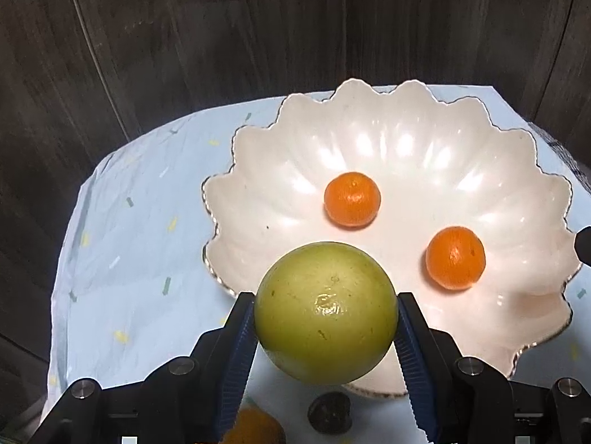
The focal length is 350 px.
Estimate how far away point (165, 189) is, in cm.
32.4
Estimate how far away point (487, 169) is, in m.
0.299
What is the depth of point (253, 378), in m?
0.216
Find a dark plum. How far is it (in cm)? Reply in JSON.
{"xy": [329, 413], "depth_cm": 18.5}
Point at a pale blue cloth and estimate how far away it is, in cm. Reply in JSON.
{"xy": [132, 258], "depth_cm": 27.1}
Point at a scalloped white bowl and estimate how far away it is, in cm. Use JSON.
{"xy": [273, 168], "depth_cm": 29.5}
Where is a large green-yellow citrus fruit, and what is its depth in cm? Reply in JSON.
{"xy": [327, 312], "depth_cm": 8.9}
